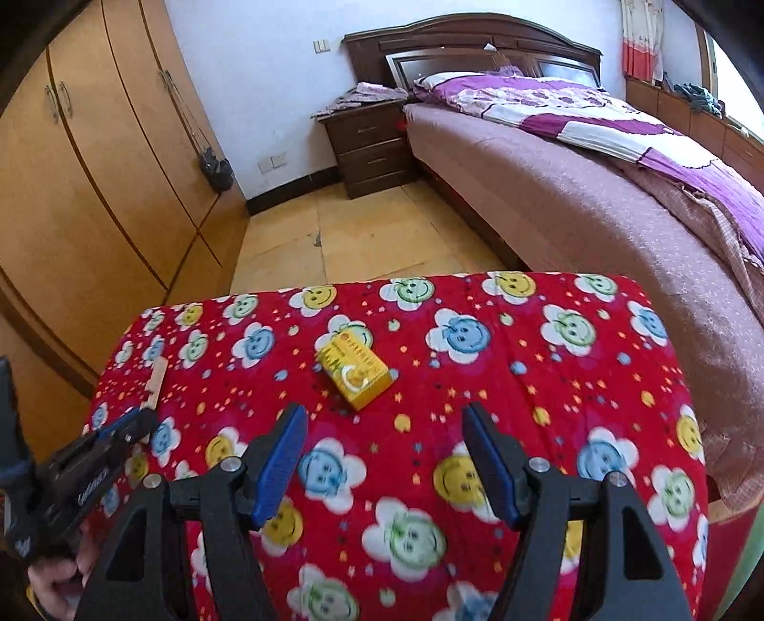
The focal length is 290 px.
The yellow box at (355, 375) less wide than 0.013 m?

no

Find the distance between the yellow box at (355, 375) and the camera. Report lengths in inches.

6.1

